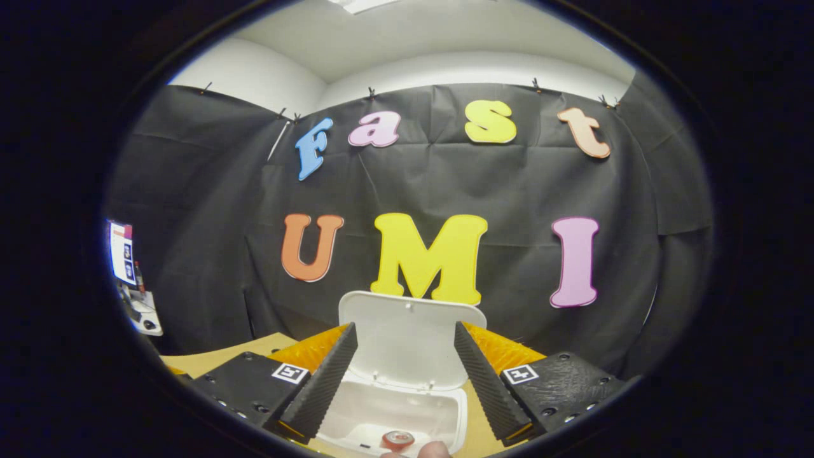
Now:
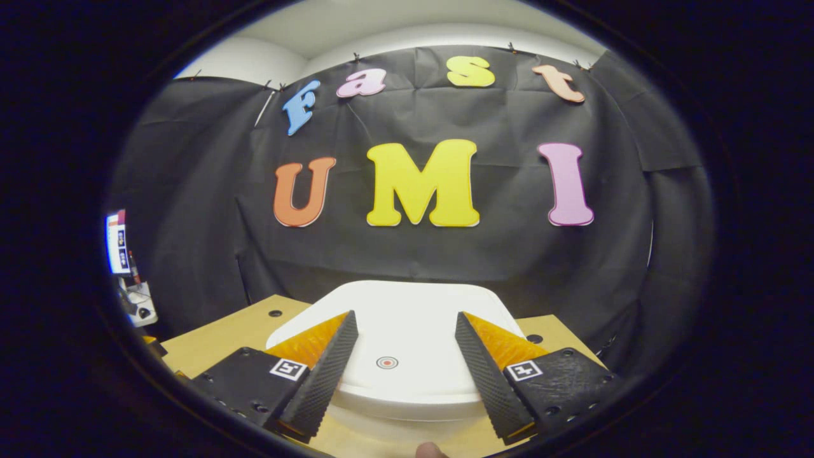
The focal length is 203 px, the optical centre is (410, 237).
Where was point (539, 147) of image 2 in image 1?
[554, 224]
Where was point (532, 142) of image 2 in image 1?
[548, 216]
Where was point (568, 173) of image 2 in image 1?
[580, 254]
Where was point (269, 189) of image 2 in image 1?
[277, 237]
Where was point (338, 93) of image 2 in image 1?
[350, 139]
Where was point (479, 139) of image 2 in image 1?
[492, 214]
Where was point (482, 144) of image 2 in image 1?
[494, 220]
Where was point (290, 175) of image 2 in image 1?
[298, 226]
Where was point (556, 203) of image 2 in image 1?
[560, 285]
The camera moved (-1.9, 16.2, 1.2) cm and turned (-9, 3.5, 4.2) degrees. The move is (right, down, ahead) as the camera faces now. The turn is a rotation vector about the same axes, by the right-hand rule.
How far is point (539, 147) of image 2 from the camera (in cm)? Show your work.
Same point in image 1: (554, 224)
Lens distortion: too large to triangulate
Estimated depth ≈ 47.4 cm
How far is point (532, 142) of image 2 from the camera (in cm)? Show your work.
Same point in image 1: (548, 216)
Lens distortion: too large to triangulate
Estimated depth ≈ 48.6 cm
